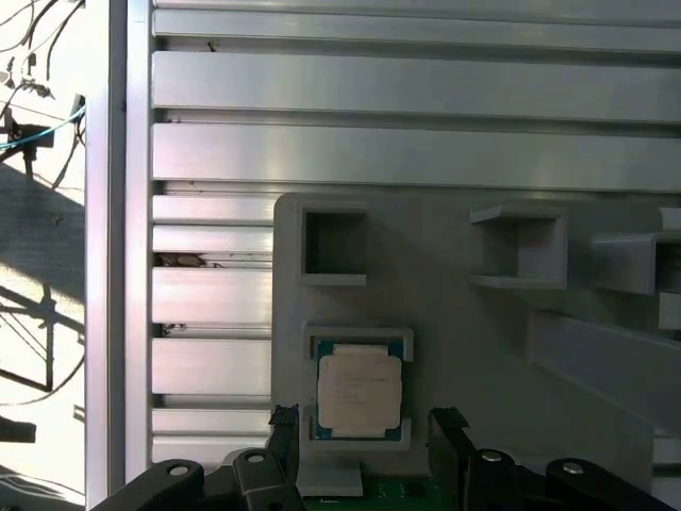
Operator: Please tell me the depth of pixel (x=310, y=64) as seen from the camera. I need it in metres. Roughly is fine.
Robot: 0.23 m.
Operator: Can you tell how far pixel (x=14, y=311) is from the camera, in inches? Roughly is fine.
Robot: 41 in.
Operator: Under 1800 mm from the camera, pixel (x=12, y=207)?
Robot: Yes.
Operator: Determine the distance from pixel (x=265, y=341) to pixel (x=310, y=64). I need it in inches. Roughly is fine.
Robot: 6 in.
